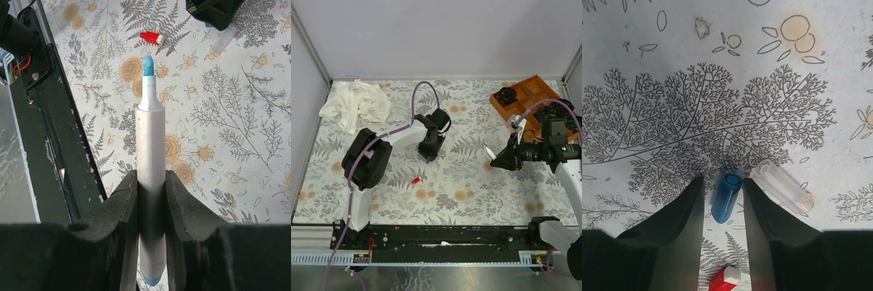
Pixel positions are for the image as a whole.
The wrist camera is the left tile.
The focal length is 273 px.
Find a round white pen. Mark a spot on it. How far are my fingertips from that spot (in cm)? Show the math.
Where the fingertips would meet: at (152, 176), depth ≈ 14.9 cm
Round white pen: at (149, 127), depth ≈ 11.0 cm
Forward = object depth - fingertip depth = 11.0 - 14.9 = -3.9 cm
Right of the fingertips ≈ -0.1 cm
Down from the fingertips ≈ -2.4 cm
Total distance = √(forward² + right² + down²) = √((-3.9)² + (-0.1)² + (-2.4)²) = 4.6 cm
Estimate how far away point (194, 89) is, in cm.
36.7
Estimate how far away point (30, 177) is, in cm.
46.2
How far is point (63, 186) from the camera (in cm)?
42.5
